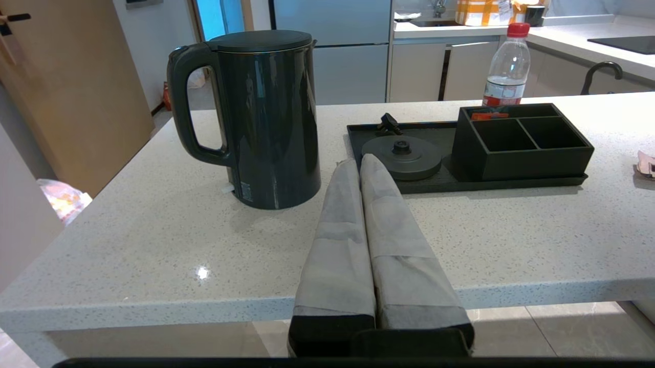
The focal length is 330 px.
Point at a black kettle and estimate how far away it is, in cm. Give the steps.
Pixel: (266, 117)
Edges: (240, 32), (246, 204)
Size in the image = √((246 − 240)² + (204 − 32)²) = 172 px
Physical size ≈ 23.3 cm
Distance = focal length × physical size / size in the image = 330 × 23.3 / 172 = 44.7 cm
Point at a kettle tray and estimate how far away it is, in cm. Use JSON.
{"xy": [429, 184], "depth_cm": 51.1}
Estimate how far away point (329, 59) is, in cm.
186.6
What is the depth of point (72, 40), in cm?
188.1
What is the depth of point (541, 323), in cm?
124.6
